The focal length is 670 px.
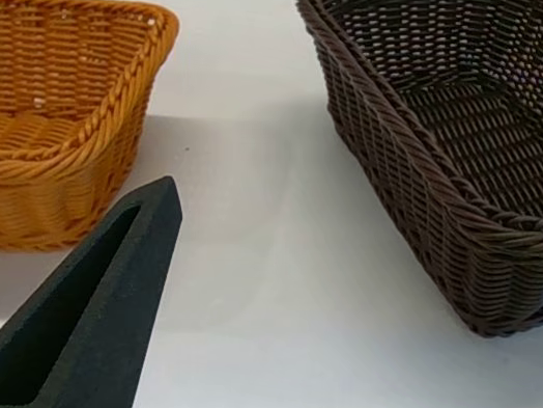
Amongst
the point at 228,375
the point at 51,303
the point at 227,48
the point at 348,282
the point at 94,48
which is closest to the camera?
the point at 51,303

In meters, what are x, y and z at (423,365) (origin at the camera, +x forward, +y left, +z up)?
(0.308, -0.072, -0.077)

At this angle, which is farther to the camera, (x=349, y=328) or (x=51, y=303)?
(x=349, y=328)

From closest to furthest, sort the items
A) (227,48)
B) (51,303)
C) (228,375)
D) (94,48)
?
(51,303)
(228,375)
(94,48)
(227,48)

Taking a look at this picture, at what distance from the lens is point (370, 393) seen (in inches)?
11.71

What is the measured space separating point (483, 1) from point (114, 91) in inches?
10.78

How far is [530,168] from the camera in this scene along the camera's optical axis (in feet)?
1.348

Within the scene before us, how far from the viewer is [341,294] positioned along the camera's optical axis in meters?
0.350

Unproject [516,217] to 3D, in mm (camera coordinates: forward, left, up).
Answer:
(259, -99, -5)

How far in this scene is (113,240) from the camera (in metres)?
0.107

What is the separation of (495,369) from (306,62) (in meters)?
0.346

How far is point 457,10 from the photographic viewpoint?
479 mm

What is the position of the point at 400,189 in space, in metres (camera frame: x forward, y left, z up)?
(0.355, -0.070, 0.008)

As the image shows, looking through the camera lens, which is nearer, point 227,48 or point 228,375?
point 228,375

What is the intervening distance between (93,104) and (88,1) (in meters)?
0.069

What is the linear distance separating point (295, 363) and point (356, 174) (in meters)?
0.161

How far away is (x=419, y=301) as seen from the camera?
13.44 inches

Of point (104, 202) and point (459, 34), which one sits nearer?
point (104, 202)

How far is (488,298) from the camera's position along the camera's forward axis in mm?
291

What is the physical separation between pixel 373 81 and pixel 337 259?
10.0 centimetres

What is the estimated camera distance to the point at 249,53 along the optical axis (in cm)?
59.5

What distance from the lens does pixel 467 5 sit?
0.481 metres

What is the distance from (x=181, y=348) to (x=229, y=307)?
3.3 centimetres
